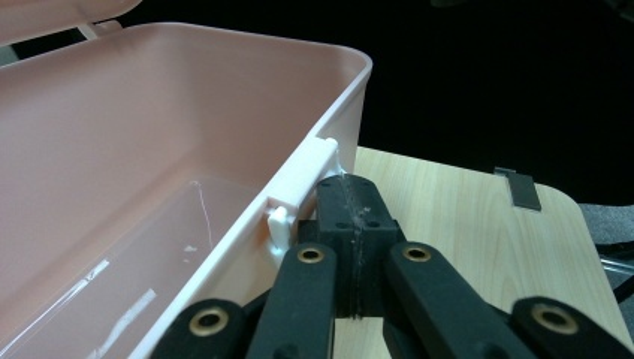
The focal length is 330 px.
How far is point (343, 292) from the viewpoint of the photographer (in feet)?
0.26

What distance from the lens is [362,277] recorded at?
3.06 inches

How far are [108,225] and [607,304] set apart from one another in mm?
333

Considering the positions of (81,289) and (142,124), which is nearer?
(81,289)

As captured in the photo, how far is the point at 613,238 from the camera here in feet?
3.54

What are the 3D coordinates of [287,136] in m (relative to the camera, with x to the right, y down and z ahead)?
(-0.021, -0.031, 0.235)

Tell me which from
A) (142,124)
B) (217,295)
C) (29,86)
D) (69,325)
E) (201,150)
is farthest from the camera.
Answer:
(201,150)

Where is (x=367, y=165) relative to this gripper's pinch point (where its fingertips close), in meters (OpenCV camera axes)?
(0.039, -0.021, 0.198)

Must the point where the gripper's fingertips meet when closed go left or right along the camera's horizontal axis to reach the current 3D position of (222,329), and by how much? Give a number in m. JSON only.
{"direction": "left", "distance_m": 0.025}

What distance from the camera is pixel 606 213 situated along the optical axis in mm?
1171

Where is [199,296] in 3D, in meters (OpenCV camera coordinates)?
(-0.023, 0.023, 0.063)

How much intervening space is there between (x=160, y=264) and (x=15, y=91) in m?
0.12

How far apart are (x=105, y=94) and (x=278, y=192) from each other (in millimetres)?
176

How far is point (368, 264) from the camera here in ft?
0.25

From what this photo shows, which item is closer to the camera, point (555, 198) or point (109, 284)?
point (109, 284)

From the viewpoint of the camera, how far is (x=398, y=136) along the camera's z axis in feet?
2.55

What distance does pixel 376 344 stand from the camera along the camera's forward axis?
0.18 meters

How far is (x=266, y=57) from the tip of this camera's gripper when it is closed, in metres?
0.13

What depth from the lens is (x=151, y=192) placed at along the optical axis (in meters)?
0.25

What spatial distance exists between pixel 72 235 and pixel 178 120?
104 millimetres

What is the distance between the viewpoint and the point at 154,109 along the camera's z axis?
9.12 inches

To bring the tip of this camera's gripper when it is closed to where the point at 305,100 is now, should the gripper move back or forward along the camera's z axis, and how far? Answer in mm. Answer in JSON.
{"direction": "forward", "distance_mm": 98}

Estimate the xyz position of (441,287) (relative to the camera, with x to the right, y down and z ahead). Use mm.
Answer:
(23, 20, 58)

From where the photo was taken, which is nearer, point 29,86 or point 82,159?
point 29,86

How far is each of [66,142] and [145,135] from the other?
53 millimetres

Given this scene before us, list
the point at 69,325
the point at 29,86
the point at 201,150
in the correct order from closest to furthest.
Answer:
the point at 29,86 < the point at 69,325 < the point at 201,150

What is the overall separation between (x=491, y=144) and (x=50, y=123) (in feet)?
2.51
